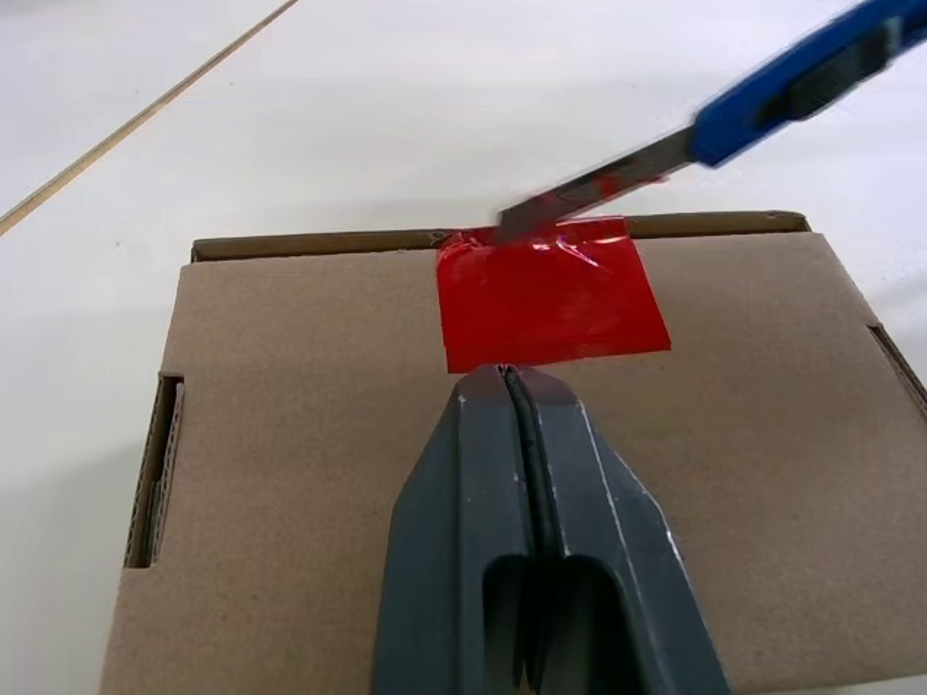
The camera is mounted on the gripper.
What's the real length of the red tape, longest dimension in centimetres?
4.5 cm
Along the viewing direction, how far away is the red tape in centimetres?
12.0 cm
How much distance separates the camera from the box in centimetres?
10.6 cm
